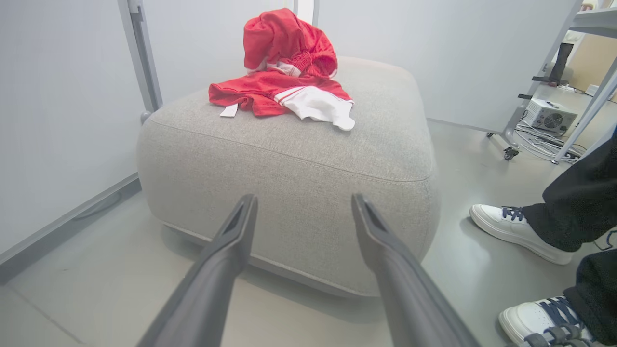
Determine whether the clothing located at (285,82) is positioned at a distance of less than 20 centimetres from the camera.
no
Give me the direct distance from the white tag located at (229,111) to the clothing located at (285,82).
11.0 centimetres
What's the camera depth reading for the seat located at (289,158)?
34.7 centimetres
Calculate the distance from the seat located at (289,158) to the spot at pixel (284,326).
34.7 centimetres
Tell me how far it is between the spot at pixel (282,288) and the spot at pixel (337,31).
140.2 centimetres
Find the distance between the spot at pixel (134,50) and the spot at pixel (189,128).
43.3 centimetres
